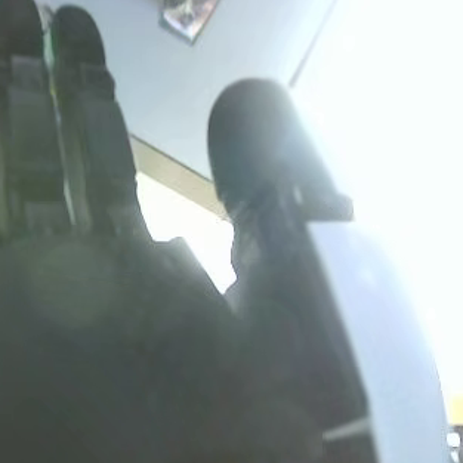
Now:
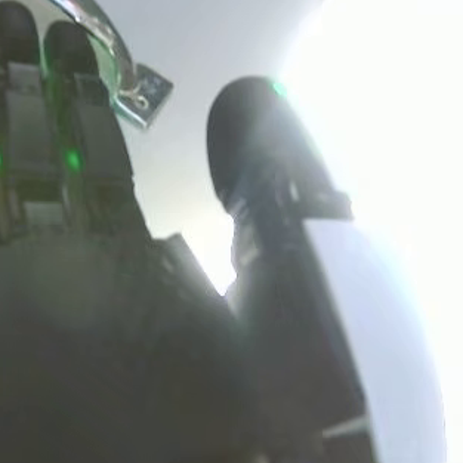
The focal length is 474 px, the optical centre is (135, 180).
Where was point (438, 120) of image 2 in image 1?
out of view
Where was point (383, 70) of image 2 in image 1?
out of view
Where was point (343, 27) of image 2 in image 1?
out of view
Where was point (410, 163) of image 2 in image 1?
out of view
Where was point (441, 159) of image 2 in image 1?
out of view
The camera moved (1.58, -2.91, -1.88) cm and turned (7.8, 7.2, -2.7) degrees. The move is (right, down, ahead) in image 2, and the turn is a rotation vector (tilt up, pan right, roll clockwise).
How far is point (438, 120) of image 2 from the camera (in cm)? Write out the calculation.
Match in image 1: out of view, so can't triangulate
Estimated depth ≈ 55.5 cm
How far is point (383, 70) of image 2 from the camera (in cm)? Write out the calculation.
Match in image 1: out of view, so can't triangulate
Estimated depth ≈ 54.3 cm
